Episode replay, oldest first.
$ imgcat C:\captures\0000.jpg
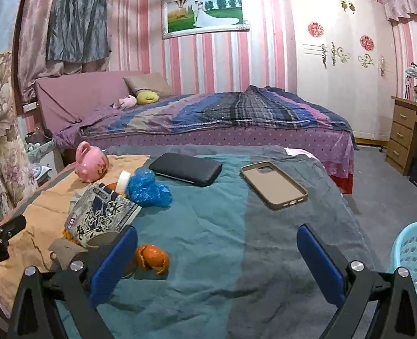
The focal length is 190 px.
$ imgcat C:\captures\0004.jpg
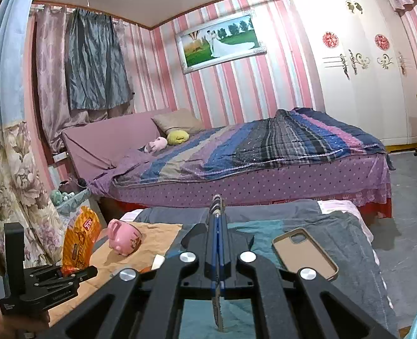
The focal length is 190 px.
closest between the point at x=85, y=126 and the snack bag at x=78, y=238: The snack bag at x=78, y=238
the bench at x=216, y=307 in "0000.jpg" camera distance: 15 centimeters
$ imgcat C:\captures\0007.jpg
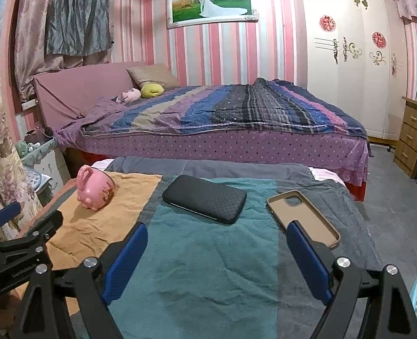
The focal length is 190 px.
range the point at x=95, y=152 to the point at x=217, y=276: 120 centimeters
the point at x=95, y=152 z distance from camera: 113 centimeters
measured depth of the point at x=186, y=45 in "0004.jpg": 264 centimeters
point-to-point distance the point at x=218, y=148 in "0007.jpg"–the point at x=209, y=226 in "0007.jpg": 63 centimeters
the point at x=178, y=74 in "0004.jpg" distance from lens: 286 centimeters
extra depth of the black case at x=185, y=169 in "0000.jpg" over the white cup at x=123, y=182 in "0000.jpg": 8 centimeters
